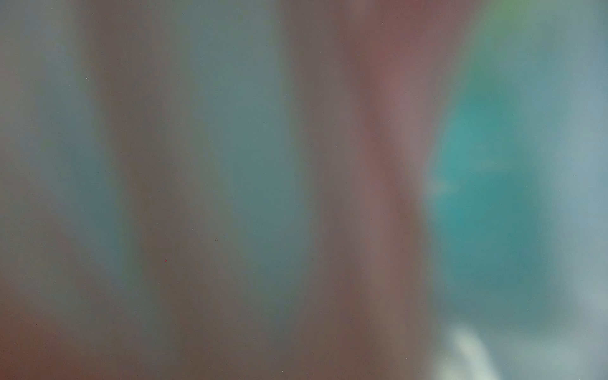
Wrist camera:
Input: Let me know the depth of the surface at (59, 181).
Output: The camera is 118 mm from the surface at (59, 181).
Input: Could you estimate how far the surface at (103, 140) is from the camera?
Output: That's 120 mm.
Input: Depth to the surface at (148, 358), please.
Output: Close to 116 mm.
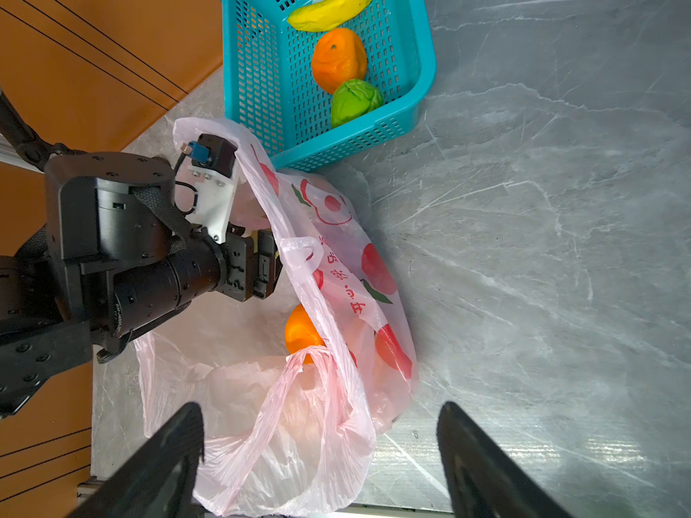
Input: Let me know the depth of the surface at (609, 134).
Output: The camera is 296 mm from the surface at (609, 134).
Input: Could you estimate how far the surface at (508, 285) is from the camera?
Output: That's 316 mm.
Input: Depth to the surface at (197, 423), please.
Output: Close to 89 mm.
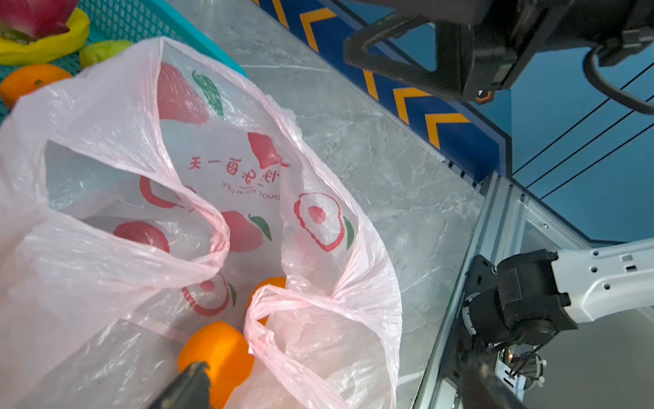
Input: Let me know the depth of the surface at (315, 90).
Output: The camera is 610 mm from the surface at (315, 90).
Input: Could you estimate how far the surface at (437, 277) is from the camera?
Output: That's 514 mm.
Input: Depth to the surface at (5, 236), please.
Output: Close to 162 mm.
